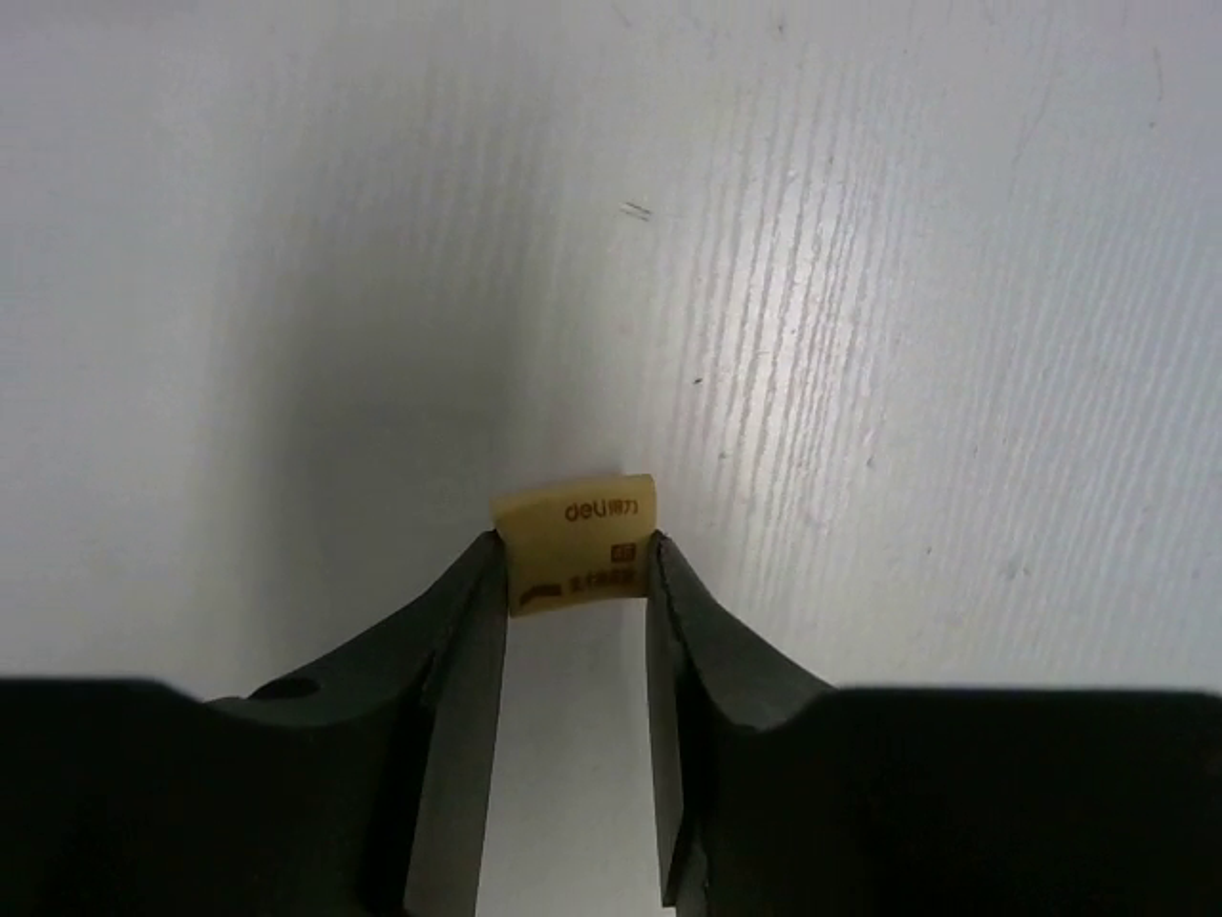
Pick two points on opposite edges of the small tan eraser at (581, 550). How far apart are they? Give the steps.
True size ≈ 2.3 cm
Edges: (570, 482), (590, 601)
Apparent size = √((590 − 570)² + (601 − 482)²) = 121 px
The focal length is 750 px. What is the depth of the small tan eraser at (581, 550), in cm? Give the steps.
Distance = focal length × true size / apparent size = 750 × 2.3 / 121 = 14.3 cm
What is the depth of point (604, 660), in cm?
18.1
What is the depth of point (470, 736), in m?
0.09
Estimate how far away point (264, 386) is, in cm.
16.9
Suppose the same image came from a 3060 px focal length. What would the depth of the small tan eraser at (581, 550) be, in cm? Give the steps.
Distance = focal length × true size / apparent size = 3060 × 2.3 / 121 = 58.2 cm
